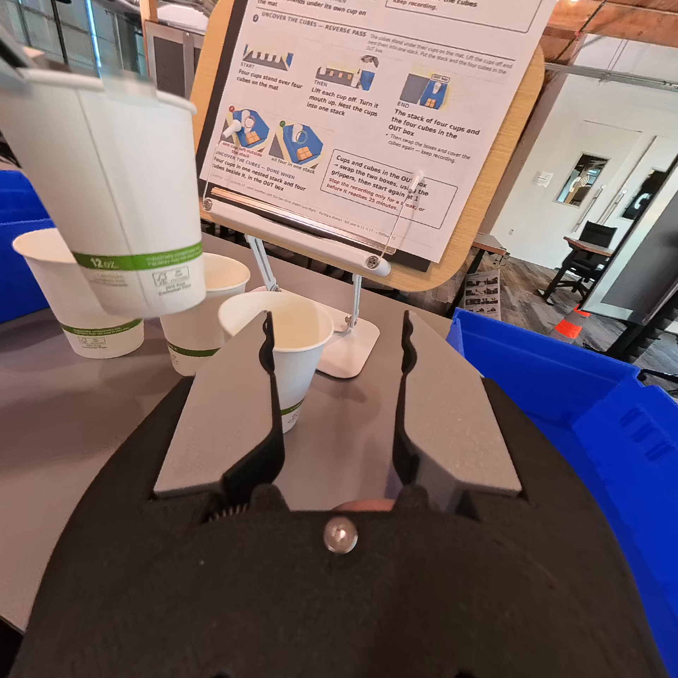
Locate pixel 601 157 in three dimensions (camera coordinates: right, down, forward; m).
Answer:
(4.598, -3.180, 4.988)

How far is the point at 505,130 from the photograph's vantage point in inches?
9.67

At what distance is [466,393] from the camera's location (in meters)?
0.084

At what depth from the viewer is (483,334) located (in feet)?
1.168

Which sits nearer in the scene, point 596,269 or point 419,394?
point 419,394

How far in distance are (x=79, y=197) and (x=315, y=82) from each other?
25.9 centimetres

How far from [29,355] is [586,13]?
269.83 inches

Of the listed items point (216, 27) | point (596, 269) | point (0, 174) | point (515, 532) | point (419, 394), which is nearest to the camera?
point (515, 532)

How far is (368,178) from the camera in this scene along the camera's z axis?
10.89 inches

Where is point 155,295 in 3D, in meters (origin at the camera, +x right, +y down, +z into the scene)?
(-0.109, -0.026, 0.169)

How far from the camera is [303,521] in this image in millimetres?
52

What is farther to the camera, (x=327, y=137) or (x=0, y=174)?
(x=0, y=174)

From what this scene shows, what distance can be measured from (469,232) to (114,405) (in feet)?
1.166

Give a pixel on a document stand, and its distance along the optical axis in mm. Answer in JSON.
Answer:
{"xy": [367, 128], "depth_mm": 273}

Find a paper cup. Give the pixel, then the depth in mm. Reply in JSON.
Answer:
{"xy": [121, 205], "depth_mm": 138}

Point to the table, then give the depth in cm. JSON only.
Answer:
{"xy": [66, 422], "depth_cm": 23.0}

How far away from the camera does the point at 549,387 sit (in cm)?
35.8

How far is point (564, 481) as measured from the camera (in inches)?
2.44

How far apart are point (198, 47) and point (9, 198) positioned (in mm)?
530

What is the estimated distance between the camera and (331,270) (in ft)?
9.281
